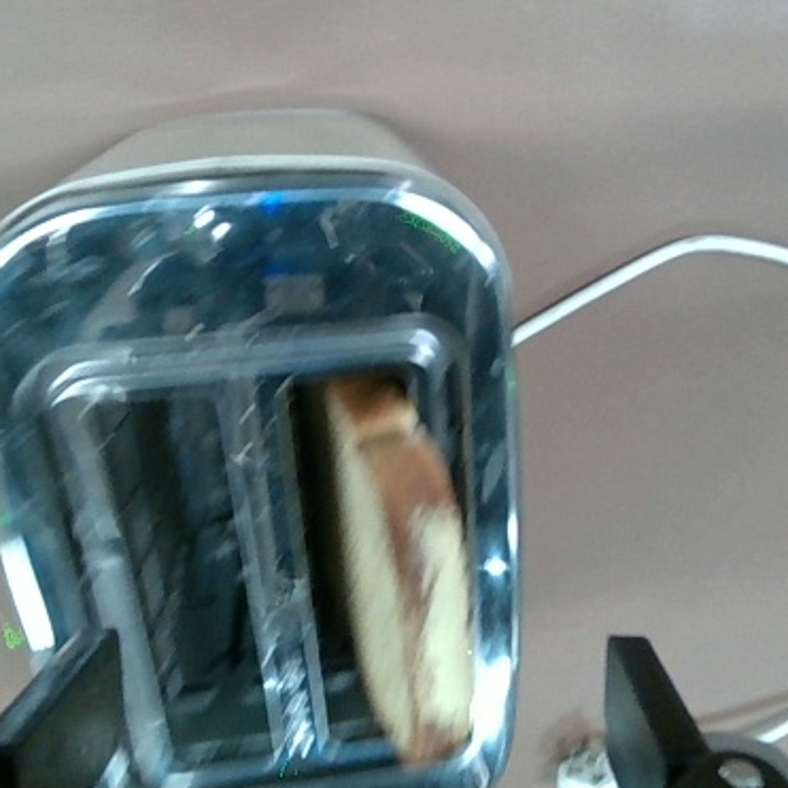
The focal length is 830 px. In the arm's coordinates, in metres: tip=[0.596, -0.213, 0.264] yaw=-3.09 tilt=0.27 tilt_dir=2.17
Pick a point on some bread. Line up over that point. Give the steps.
Bread: pixel (402, 595)
Where the gripper would land: (349, 493)
Gap right in the picture ≈ 0.011 m
Gap up in the picture ≈ -0.017 m
Picture right, in the arm's axes = (cos(yaw), sin(yaw)) = (cos(-3.09), sin(-3.09)) = (-0.999, -0.052)
Picture up, in the arm's axes = (-sin(yaw), cos(yaw)) = (0.052, -0.999)
Move = gap right * picture right + gap up * picture up = 0.011 * (-0.999, -0.052) + (-0.017) * (0.052, -0.999) = (-0.012, 0.016) m
New position = tip + move = (0.596, -0.213) + (-0.012, 0.016) = (0.584, -0.197) m
Distance to move = sqrt((-0.012)^2 + 0.016^2) = 0.02000 m
Lined up already (within 0.02 m)? 0.02000 >= 0.02, so no
